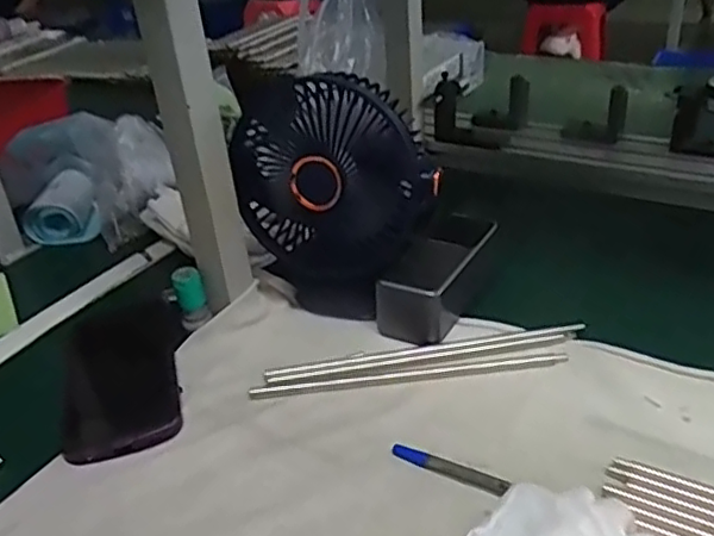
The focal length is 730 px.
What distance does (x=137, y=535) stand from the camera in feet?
1.408

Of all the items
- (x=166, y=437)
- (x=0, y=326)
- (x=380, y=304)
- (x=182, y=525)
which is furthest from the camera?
(x=0, y=326)

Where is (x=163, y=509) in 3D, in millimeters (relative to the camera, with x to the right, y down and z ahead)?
(-118, 146, 442)

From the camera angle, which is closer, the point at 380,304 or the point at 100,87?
the point at 380,304

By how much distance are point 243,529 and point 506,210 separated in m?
0.519

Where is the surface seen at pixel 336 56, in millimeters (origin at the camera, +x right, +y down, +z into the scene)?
(-19, -196, 674)

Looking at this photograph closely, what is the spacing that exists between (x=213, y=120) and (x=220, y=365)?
0.601ft

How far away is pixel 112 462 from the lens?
18.98 inches

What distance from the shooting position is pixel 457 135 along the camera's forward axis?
84.5 centimetres

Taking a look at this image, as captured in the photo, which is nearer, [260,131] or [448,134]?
[260,131]

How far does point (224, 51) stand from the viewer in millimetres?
1132

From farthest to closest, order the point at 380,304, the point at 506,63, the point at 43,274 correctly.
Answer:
the point at 506,63
the point at 43,274
the point at 380,304

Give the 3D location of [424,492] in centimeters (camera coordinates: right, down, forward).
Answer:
(4.0, 13.3, 43.3)

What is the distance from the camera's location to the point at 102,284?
0.693 metres

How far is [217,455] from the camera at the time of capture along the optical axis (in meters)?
0.476

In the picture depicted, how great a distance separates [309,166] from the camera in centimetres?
52.4

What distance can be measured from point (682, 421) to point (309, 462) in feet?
0.787

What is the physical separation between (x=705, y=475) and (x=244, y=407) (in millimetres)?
298

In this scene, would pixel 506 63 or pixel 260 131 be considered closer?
pixel 260 131

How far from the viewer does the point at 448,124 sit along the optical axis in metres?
0.840

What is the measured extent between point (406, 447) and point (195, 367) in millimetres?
187

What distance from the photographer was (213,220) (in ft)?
1.814

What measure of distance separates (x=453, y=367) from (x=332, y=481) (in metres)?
0.137
